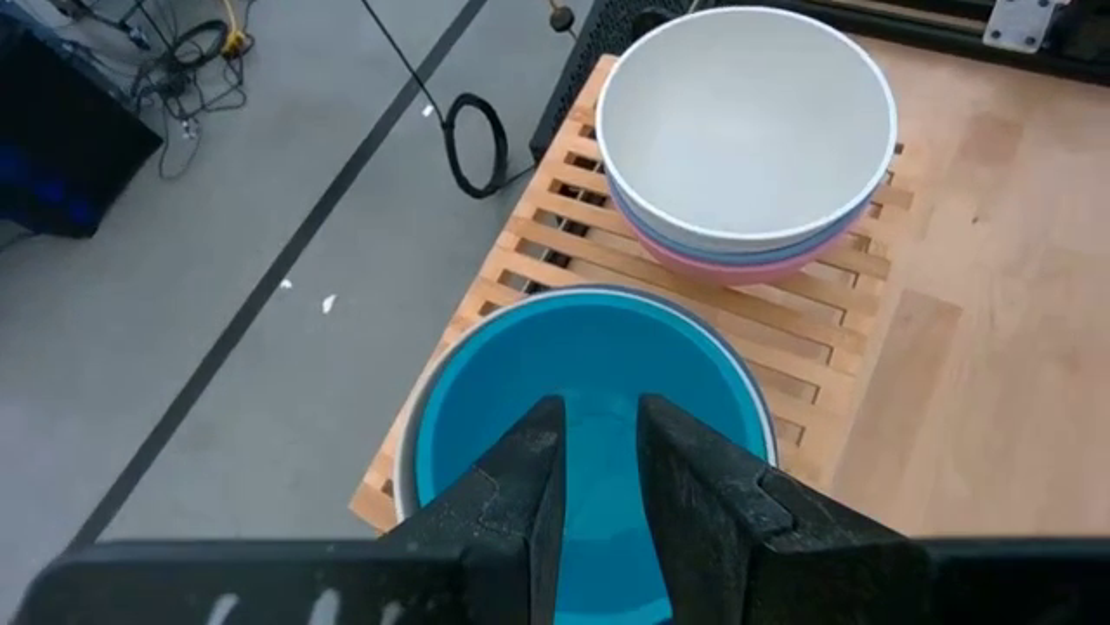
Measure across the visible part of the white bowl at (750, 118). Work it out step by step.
True size ≈ 14.3 cm
Edge pixels: (597, 129), (895, 129)
Apparent size = 895 - 597 = 298 px
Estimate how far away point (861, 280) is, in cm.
35.1
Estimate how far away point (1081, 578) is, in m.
0.035
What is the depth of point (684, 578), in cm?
8.0
